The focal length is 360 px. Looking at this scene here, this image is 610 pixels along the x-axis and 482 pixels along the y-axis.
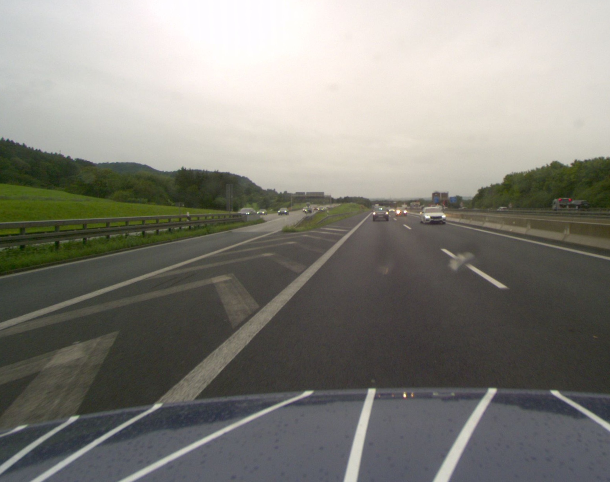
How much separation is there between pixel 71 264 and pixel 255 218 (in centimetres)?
2698

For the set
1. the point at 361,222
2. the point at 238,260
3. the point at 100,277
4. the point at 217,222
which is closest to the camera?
the point at 100,277

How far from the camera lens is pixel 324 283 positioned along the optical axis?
806cm

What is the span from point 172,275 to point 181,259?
3204 mm

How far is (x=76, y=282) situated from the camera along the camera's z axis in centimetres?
994

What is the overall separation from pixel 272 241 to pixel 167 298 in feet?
36.0

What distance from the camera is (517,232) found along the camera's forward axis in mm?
16440

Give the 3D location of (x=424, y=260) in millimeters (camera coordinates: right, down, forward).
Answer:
(3700, 591, 10426)

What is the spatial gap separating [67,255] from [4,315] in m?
8.11

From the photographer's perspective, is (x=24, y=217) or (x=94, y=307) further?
(x=24, y=217)

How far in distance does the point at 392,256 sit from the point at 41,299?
339 inches

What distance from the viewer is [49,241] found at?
46.2ft

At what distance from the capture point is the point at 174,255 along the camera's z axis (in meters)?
14.7

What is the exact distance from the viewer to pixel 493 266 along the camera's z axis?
887cm

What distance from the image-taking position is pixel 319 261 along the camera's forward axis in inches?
442

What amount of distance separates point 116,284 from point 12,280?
3176 millimetres

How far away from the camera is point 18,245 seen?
13.1 metres

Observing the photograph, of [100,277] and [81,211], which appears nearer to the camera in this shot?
[100,277]

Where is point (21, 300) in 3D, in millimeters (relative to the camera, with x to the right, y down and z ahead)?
(-5421, 1110, 8442)

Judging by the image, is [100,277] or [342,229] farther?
[342,229]

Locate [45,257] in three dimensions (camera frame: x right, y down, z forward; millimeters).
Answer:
(-8000, 430, 13322)

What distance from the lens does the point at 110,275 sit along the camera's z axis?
35.6 ft

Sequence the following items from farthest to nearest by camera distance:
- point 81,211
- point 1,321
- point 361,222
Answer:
point 81,211
point 361,222
point 1,321
